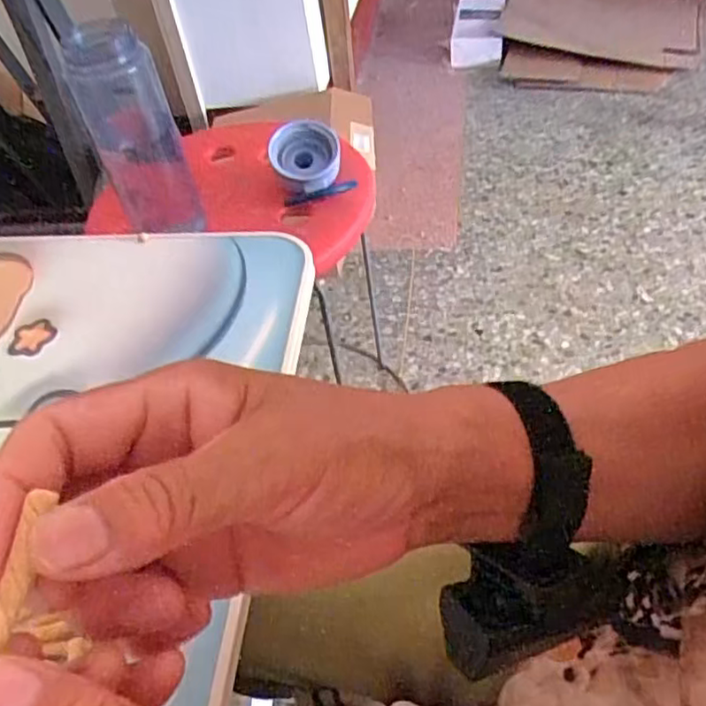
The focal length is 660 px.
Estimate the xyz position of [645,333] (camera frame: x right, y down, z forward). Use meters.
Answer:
(0.454, -0.030, 1.023)

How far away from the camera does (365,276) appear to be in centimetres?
115.3

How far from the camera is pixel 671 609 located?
302 millimetres

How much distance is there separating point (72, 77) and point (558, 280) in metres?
0.814

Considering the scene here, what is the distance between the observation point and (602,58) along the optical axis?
52.20 inches

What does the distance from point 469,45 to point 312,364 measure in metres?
0.745

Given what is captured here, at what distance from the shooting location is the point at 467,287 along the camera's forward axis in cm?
111.3

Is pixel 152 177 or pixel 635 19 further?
pixel 635 19

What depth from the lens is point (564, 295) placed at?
108.5cm

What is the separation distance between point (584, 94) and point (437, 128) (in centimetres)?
30.9

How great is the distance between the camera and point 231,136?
0.725 metres

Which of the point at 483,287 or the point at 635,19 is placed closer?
the point at 483,287

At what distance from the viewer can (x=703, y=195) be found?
1170 mm

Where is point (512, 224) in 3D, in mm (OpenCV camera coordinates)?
(286, -230, 1179)

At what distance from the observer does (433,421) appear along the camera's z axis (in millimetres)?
226

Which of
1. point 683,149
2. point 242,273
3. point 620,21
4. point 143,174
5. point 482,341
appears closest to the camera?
point 242,273

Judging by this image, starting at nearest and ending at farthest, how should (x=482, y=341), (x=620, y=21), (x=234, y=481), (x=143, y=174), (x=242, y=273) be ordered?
(x=234, y=481)
(x=242, y=273)
(x=143, y=174)
(x=482, y=341)
(x=620, y=21)

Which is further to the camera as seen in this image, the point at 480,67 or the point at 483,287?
the point at 480,67

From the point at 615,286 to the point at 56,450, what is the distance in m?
1.052

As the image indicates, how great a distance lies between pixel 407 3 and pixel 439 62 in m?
0.138

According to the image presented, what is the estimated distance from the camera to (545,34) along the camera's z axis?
52.16 inches

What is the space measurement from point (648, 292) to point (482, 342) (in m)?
0.289

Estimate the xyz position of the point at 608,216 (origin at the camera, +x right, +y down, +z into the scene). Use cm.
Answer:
(45.3, -24.3, 117.1)
